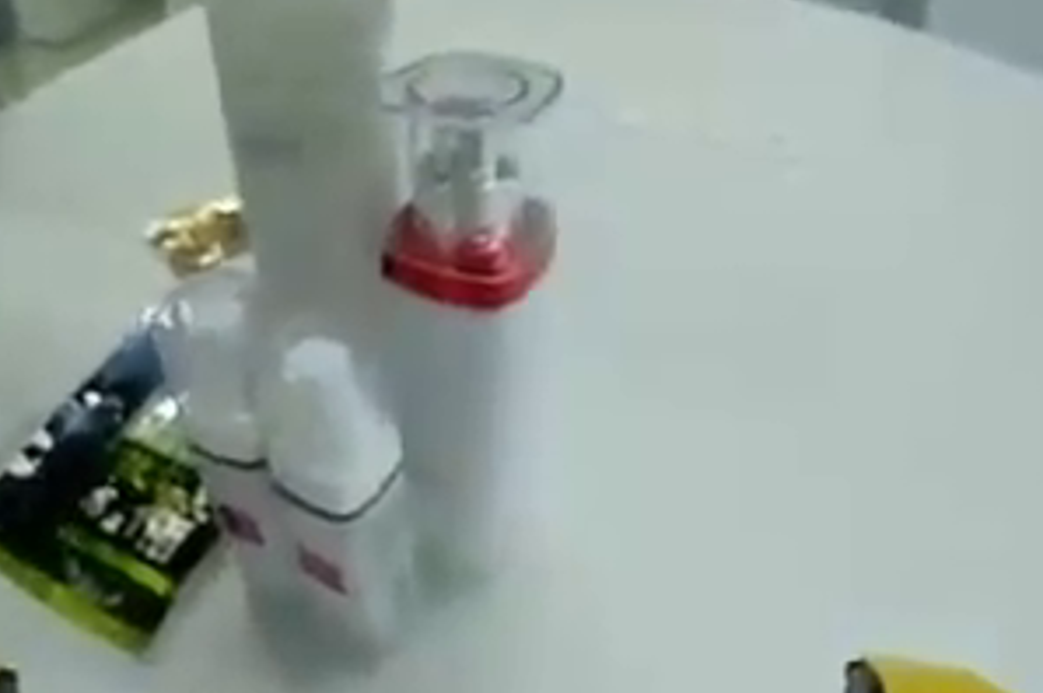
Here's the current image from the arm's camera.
Question: Where along the depth axis is the small white bottle at (330, 435), counting from the camera?
Answer: Approximately 16.7 centimetres.

Question: Would you mind estimating how wide the small white bottle at (330, 435) is?
Answer: Approximately 3.3 centimetres.

